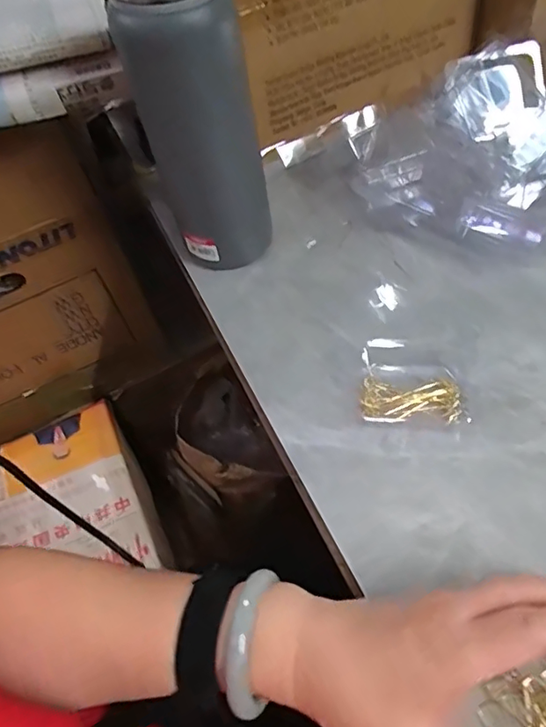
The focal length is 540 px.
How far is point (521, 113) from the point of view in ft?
1.606

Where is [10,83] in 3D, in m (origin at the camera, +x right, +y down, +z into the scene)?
(-0.198, -0.211, 0.410)

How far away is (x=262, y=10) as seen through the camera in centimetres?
45.0

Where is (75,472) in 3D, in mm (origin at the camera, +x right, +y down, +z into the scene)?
(-250, 137, 720)

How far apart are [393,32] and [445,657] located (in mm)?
539

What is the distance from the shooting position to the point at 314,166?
1.738 ft

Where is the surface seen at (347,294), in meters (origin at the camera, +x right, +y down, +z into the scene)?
(0.063, -0.058, 0.447)

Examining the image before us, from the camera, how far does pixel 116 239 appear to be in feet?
2.116

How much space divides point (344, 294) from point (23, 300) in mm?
406

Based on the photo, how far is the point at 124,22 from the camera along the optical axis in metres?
0.339

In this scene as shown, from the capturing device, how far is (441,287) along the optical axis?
1.437 feet

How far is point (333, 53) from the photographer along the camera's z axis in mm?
506

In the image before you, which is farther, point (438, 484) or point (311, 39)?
point (311, 39)

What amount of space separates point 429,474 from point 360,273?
17.8 centimetres

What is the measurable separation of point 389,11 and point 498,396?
0.385 m

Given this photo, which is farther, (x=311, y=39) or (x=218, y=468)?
(x=218, y=468)

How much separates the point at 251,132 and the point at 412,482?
0.302m

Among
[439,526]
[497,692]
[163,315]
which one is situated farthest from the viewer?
[163,315]

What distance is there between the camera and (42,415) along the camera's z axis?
0.803 meters

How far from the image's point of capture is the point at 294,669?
269mm

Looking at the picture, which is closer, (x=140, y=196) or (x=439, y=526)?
(x=439, y=526)

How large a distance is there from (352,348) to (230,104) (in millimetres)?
212

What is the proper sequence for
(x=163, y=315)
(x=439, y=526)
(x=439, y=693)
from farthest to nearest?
(x=163, y=315)
(x=439, y=526)
(x=439, y=693)
